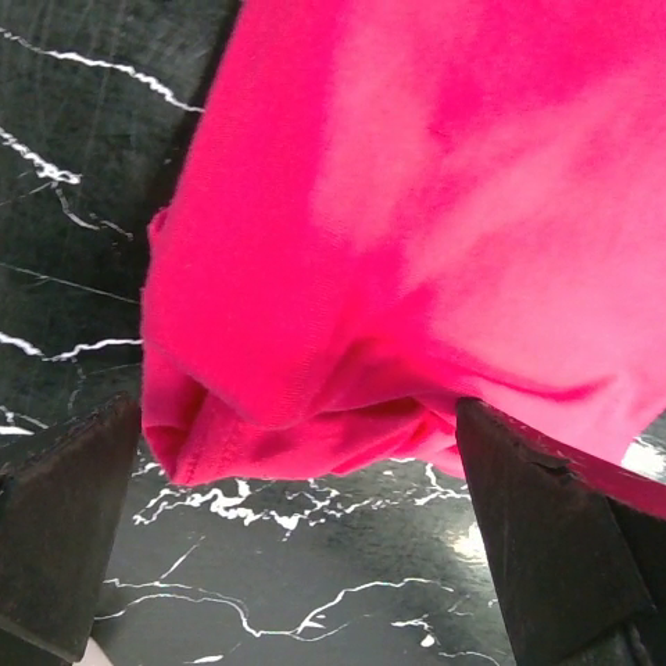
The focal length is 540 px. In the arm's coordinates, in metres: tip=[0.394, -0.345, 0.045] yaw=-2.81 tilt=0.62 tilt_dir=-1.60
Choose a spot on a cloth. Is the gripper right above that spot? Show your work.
Cloth: pixel (441, 201)
Where the gripper would land: (300, 408)
Gap right in the image: about 0.030 m
Gap up in the image: about 0.055 m
Image right, in the arm's axes = (cos(yaw), sin(yaw)) = (cos(-2.81), sin(-2.81)) = (-0.946, -0.326)
Image up, in the arm's axes = (-sin(yaw), cos(yaw)) = (0.326, -0.946)
Move = gap right * image right + gap up * image up = 0.030 * (-0.946, -0.326) + 0.055 * (0.326, -0.946) = (-0.010, -0.062) m
Goal = tip + move = (0.394, -0.345) + (-0.010, -0.062) = (0.384, -0.407) m
Distance to move = sqrt((-0.010)^2 + (-0.062)^2) = 0.063 m
Lined up (within 0.02 m)? 0.063 >= 0.02, so no
